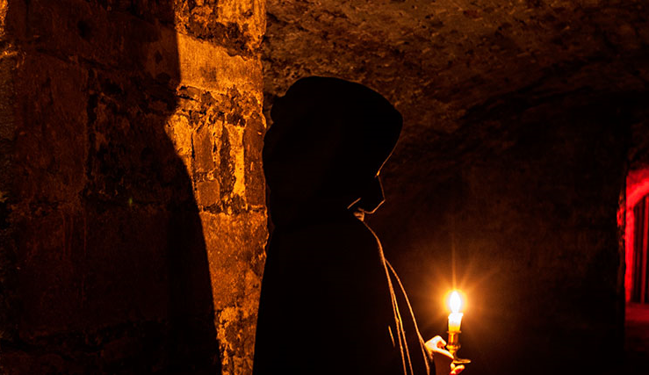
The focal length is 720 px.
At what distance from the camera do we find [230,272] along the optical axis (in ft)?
6.70

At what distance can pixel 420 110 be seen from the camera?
17.8 feet

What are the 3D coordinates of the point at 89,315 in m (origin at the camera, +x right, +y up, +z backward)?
(-0.53, -0.29, -1.57)

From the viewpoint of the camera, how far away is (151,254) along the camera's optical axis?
1.78 metres

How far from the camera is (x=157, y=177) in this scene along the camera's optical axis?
1.82 meters

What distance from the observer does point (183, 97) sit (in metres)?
1.92

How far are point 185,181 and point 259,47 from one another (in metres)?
0.56

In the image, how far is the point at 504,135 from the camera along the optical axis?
6684 millimetres

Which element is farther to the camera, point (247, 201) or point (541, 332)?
point (541, 332)

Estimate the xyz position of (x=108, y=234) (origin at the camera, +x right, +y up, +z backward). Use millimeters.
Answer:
(-504, -108, -1645)

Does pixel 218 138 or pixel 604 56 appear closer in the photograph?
pixel 218 138

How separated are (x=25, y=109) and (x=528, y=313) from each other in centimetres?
616

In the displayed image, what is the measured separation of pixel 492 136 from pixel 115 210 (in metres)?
5.35

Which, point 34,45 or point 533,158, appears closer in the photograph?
point 34,45

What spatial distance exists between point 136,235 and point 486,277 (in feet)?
18.7

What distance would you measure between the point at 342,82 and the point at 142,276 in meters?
0.68

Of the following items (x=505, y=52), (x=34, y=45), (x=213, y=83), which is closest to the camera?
(x=34, y=45)

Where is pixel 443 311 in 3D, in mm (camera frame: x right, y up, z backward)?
(1214, -1266, -7330)

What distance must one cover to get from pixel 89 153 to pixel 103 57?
23 centimetres

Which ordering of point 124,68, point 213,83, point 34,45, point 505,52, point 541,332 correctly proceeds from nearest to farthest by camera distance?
1. point 34,45
2. point 124,68
3. point 213,83
4. point 505,52
5. point 541,332

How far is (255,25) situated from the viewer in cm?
223

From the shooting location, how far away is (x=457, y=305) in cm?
197

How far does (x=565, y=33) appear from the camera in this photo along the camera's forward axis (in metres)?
4.71
